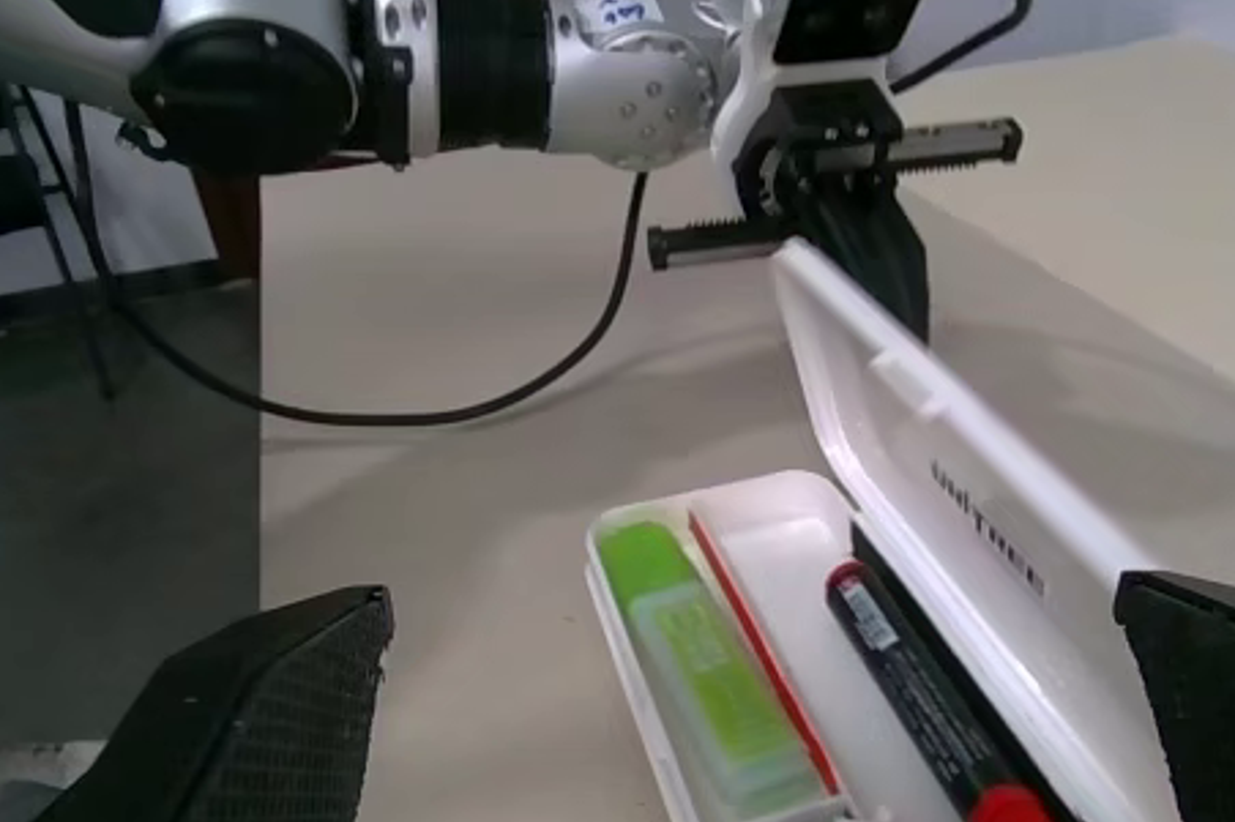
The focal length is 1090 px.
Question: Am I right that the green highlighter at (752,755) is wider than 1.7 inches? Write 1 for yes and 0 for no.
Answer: 0

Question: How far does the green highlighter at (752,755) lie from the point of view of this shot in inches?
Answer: 11.0

